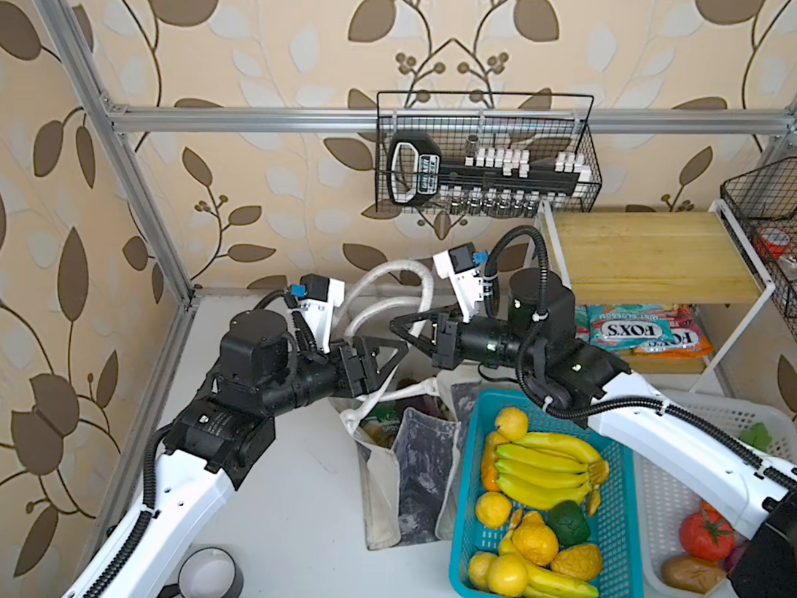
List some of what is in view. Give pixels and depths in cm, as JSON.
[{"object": "green bell pepper", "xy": [568, 518], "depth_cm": 83.3}, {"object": "black socket tool set", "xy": [493, 181], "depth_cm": 84.9}, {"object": "small yellow lemon", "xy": [493, 510], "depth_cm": 85.6}]
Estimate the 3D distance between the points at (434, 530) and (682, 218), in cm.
64.6
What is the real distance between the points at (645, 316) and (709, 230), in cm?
17.1
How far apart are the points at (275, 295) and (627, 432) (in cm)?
42.4
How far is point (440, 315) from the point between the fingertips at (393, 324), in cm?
7.9
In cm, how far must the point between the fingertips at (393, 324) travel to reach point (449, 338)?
10.3
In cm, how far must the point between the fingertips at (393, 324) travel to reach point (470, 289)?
11.7
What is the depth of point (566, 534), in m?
0.828
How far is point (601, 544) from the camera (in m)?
0.848
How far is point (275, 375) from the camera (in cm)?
54.9
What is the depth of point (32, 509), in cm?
78.7
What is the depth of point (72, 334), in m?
0.874
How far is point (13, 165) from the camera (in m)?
0.756
